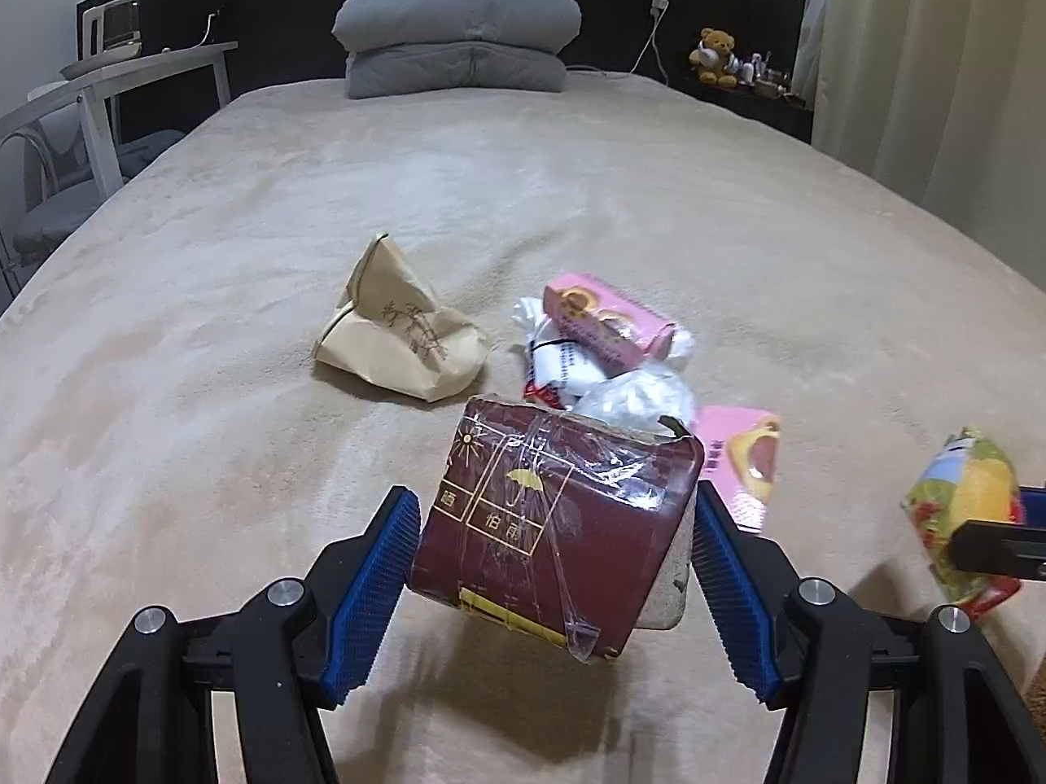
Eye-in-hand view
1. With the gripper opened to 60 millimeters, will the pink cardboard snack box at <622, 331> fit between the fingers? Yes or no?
Yes.
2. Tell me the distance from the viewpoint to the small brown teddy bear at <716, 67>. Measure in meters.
~1.686 meters.
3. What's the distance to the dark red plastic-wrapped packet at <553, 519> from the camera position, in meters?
~0.100 meters.
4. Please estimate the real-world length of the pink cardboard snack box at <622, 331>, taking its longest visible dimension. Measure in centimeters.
~6.8 centimeters.
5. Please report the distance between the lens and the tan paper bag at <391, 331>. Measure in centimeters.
~25.3 centimeters.
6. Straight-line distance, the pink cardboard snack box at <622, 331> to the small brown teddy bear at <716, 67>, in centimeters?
~198.9 centimeters.
